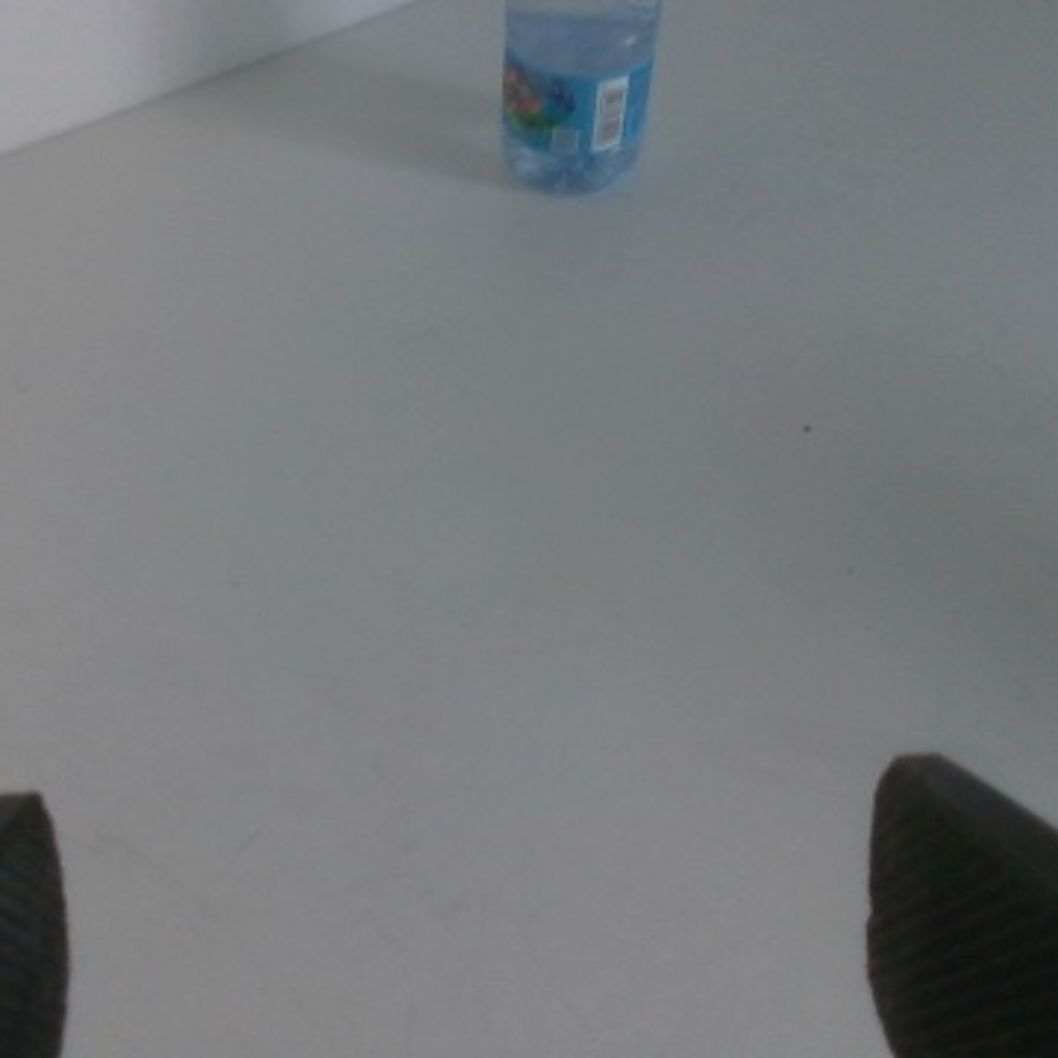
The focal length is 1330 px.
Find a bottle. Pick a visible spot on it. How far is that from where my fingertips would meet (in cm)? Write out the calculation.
Where the fingertips would meet: at (483, 874), depth ≈ 11.9 cm
Bottle: at (577, 42), depth ≈ 54.6 cm
Ahead = object depth - fingertip depth = 54.6 - 11.9 = 42.7 cm
Right of the fingertips ≈ 5.3 cm
Down from the fingertips ≈ -23.0 cm
Total distance = sqrt(ahead^2 + right^2 + down^2) = sqrt(42.7^2 + 5.3^2 + (-23.0)^2) = 48.8 cm
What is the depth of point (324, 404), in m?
0.525
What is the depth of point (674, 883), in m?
0.394
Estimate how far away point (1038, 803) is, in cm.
40.9
